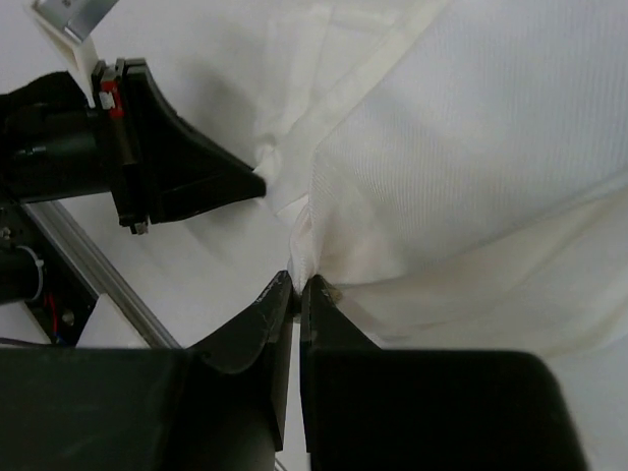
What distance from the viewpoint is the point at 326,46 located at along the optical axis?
286 mm

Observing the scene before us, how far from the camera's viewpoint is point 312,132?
11.49 inches

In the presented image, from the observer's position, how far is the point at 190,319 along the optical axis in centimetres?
37.7

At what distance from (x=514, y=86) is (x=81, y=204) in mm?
446

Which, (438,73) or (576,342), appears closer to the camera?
(438,73)

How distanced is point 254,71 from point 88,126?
136 mm

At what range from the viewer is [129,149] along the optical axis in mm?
247

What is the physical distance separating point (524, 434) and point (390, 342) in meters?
0.23

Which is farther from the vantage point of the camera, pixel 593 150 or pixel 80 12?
pixel 80 12

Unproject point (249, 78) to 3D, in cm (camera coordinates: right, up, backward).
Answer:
(-5.2, 12.7, -32.3)

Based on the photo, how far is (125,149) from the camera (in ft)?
0.81

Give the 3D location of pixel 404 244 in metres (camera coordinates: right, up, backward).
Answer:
(0.043, -0.004, -0.189)

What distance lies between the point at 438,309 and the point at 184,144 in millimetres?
194

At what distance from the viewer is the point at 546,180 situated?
164 mm

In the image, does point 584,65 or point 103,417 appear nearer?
point 103,417

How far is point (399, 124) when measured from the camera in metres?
0.18

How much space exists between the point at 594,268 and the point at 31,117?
33.7cm

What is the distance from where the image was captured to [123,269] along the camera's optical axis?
41.8cm

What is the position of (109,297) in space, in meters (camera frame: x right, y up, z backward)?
(-0.221, -0.067, -0.428)

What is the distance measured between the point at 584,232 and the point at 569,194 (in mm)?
68

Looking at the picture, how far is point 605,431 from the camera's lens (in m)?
0.23

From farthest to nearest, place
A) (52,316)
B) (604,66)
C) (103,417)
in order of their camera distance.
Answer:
(52,316) > (604,66) > (103,417)

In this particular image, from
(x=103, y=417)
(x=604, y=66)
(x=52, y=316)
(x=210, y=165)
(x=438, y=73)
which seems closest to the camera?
(x=103, y=417)
